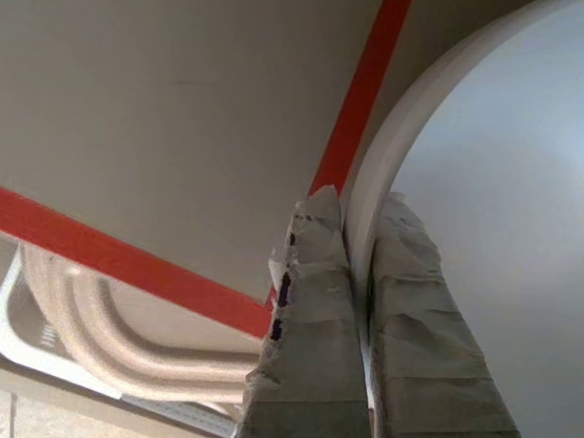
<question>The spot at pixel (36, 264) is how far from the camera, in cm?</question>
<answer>The depth is 22.7 centimetres.</answer>
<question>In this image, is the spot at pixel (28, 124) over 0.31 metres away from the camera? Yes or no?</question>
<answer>No</answer>
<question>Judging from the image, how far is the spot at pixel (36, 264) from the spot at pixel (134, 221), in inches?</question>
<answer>Just about 4.5 inches.</answer>
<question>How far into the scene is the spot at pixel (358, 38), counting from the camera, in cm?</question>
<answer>Its depth is about 16.5 centimetres.</answer>
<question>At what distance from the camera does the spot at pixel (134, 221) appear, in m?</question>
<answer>It's about 0.135 metres away.</answer>
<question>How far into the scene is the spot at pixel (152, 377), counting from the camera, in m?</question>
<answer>That's 0.232 metres.</answer>
